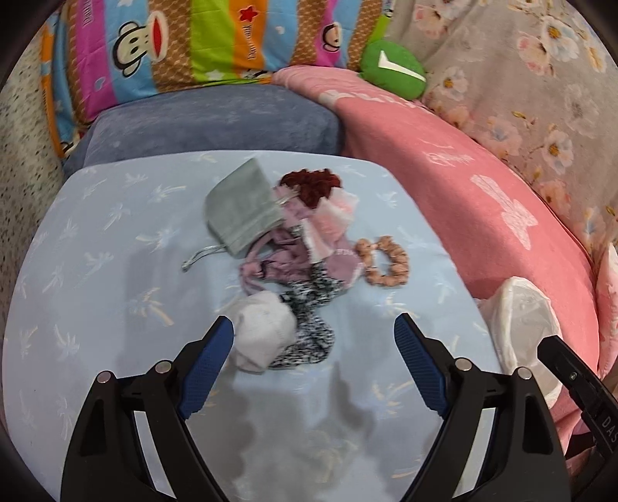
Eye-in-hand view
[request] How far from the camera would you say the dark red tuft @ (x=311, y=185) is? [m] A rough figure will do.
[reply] 0.31 m
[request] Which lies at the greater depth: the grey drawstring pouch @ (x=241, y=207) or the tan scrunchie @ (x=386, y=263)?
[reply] The tan scrunchie
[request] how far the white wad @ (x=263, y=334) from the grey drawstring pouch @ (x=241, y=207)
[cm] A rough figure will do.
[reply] 13 cm
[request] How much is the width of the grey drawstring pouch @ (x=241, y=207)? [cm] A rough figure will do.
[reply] 8 cm
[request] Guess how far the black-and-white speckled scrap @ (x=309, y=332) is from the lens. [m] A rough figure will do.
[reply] 0.20 m
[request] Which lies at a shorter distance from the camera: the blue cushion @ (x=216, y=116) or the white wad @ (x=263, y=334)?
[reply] The white wad
